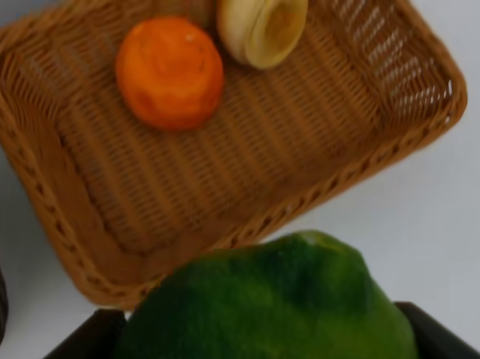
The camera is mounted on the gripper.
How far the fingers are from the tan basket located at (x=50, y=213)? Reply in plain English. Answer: Distance from the fingertips to the tan basket located at (x=50, y=213): 20.0 centimetres.
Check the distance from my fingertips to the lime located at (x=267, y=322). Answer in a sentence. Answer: Distance from the claw tips to the lime located at (x=267, y=322) is estimated at 4.5 centimetres.
